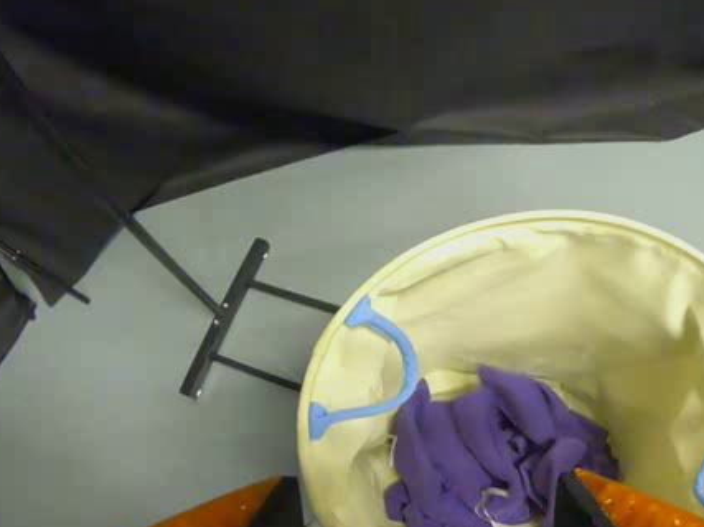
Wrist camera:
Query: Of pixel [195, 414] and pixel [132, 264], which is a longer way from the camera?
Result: Looks like pixel [132, 264].
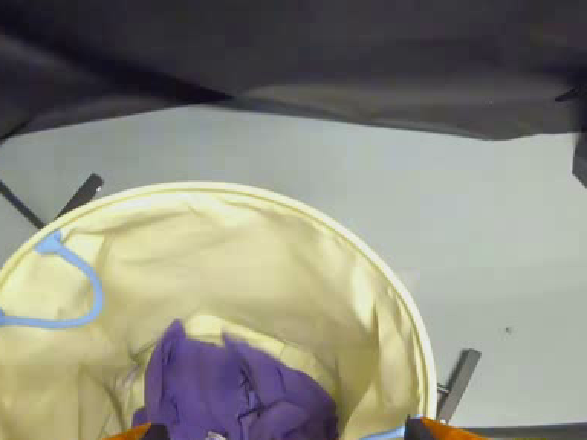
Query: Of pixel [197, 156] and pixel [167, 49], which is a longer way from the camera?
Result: Looks like pixel [197, 156].
